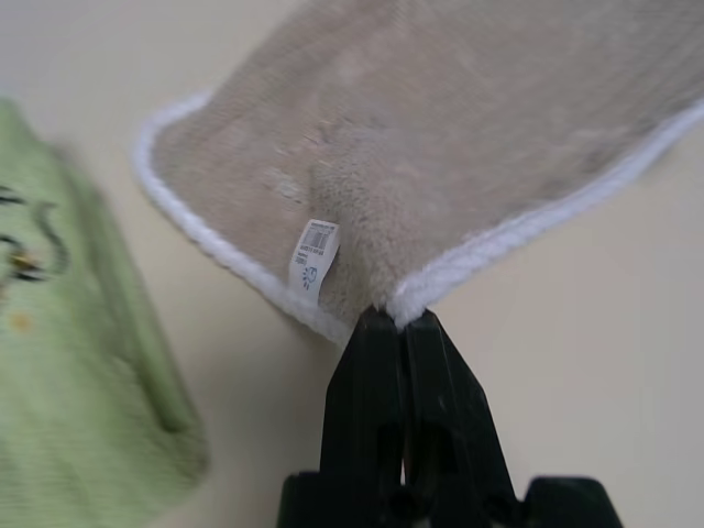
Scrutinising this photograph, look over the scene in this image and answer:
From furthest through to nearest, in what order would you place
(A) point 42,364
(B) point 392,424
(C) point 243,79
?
(C) point 243,79, (A) point 42,364, (B) point 392,424

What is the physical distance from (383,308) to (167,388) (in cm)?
11.5

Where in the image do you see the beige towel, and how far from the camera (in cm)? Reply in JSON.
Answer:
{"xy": [462, 132], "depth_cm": 19.4}

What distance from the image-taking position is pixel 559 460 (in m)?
0.19

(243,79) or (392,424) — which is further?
(243,79)

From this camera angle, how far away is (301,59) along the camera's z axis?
22.0cm

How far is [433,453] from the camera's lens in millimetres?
79

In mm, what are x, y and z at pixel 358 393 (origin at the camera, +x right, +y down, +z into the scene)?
(1, 24, 85)

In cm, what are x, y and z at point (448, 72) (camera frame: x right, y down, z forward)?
(4.8, -9.7, 21.2)

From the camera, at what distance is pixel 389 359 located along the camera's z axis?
0.09 metres

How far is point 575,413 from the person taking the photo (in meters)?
0.20

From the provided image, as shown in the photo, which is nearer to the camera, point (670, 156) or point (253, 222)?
point (253, 222)

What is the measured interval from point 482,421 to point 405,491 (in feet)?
0.07

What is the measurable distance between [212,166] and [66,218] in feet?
0.20

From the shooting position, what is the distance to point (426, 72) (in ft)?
0.70

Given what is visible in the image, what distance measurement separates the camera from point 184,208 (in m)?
0.19

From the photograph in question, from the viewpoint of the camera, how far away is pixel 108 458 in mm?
148

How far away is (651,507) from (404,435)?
172mm
